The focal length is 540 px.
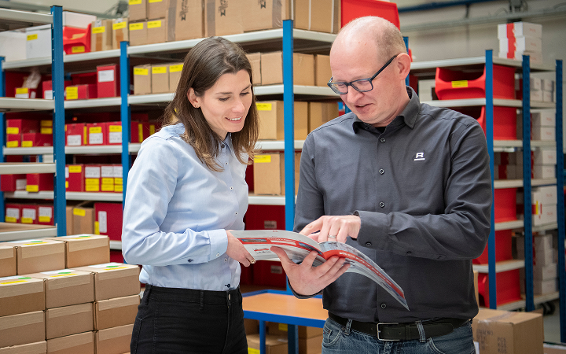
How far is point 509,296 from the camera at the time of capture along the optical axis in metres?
5.05

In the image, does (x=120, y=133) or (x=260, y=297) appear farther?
(x=120, y=133)

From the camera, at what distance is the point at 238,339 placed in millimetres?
1778

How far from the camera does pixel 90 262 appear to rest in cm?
298

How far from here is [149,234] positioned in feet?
5.23

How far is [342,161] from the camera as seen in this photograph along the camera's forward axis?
150 cm

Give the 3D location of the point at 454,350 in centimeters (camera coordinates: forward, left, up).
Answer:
(137, -43, -44)

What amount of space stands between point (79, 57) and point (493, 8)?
6790 mm

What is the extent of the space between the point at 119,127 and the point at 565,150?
6.34m

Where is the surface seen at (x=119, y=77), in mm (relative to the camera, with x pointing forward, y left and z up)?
(4715, 1415, 862)

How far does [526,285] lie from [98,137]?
408cm

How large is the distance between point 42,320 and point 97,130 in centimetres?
246

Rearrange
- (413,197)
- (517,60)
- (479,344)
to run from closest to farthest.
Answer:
(413,197), (479,344), (517,60)

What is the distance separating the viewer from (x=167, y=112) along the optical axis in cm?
188

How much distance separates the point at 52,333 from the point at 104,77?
2.68 m

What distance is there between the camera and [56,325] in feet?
8.54

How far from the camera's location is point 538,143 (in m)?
5.27

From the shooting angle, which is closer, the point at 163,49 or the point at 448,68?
the point at 163,49

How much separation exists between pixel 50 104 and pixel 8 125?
1730 millimetres

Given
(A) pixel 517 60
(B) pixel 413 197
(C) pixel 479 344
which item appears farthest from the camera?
(A) pixel 517 60

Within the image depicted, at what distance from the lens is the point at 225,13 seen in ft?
12.6

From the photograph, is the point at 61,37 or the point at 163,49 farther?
the point at 163,49

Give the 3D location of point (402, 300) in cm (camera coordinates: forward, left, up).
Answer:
(130, -28, -30)
